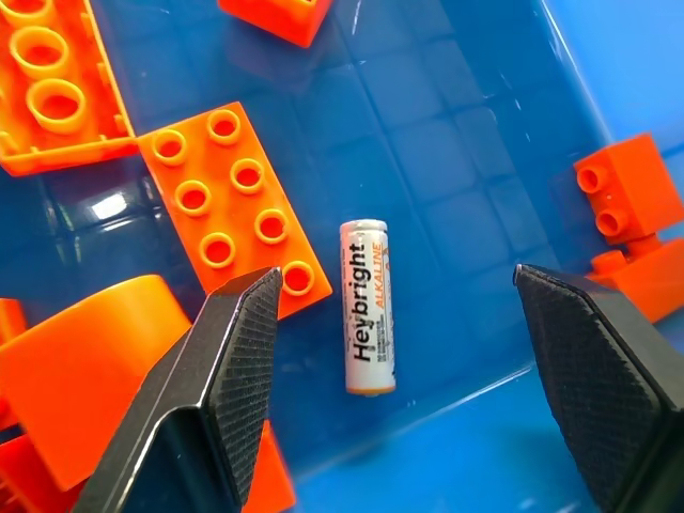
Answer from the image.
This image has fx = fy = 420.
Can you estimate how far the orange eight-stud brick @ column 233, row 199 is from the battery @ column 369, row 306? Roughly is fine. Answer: Approximately 48mm.
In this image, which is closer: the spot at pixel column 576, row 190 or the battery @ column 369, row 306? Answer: The battery @ column 369, row 306.
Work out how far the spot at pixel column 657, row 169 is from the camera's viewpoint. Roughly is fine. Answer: Approximately 138mm.
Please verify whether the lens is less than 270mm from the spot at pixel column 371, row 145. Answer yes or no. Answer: Yes.
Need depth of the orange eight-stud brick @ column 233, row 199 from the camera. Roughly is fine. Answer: Approximately 114mm.
